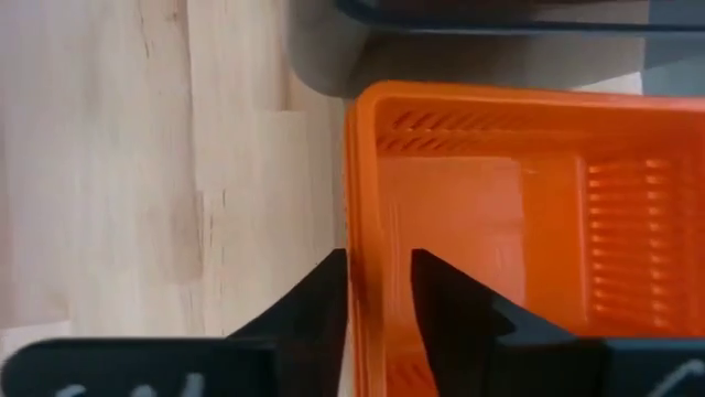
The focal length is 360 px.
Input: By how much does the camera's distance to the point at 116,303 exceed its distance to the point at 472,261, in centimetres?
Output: 8.6
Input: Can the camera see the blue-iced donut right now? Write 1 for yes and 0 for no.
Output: 0
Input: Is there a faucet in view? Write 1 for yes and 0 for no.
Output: 0
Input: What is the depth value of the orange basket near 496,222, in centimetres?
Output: 18.9
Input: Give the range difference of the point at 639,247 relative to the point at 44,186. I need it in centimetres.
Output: -7.5
